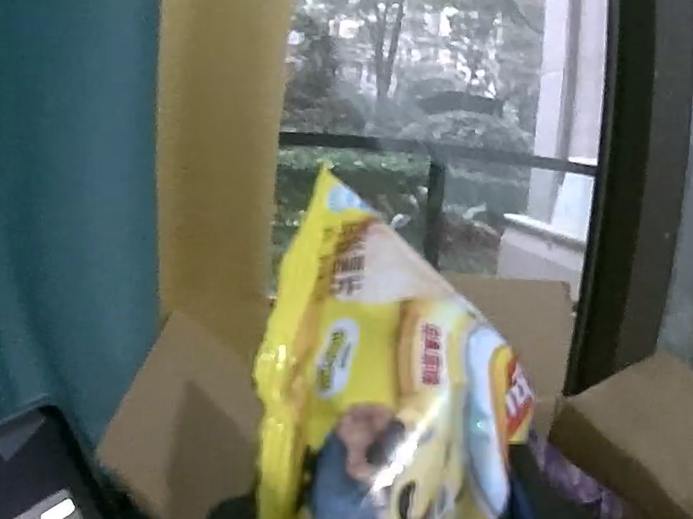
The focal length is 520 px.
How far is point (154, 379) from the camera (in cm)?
25.8
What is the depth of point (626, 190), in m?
0.46
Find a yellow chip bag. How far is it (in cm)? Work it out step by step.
Location: (397, 401)
Edges: (262, 427), (506, 450)
Size in pixels = √((506 − 262)² + (450 − 427)²) = 245 px
True size ≈ 4.7 cm
Distance = focal length × true size ÷ size in pixels = 520 × 4.7 ÷ 245 = 10.0 cm
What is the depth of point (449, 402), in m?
0.10
